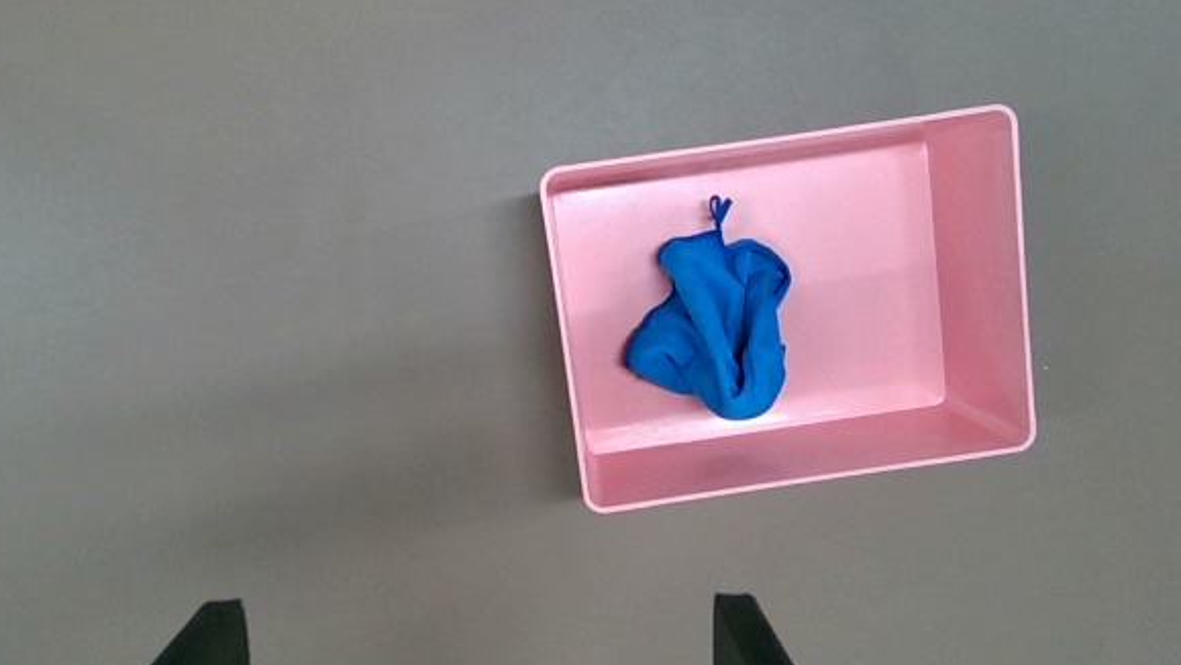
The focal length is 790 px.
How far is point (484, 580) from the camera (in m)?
0.664
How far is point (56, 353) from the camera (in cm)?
63.4
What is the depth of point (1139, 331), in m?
0.635
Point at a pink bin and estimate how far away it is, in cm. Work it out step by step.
Pixel: (892, 219)
Edge pixels: (563, 342), (1024, 277)
Span in pixels = √((1024 - 563)² + (342 - 277)²) = 466 px
Real span ≈ 33.1 cm
Distance = focal length · real span / span in pixels = 790 · 33.1 / 466 = 56.1 cm
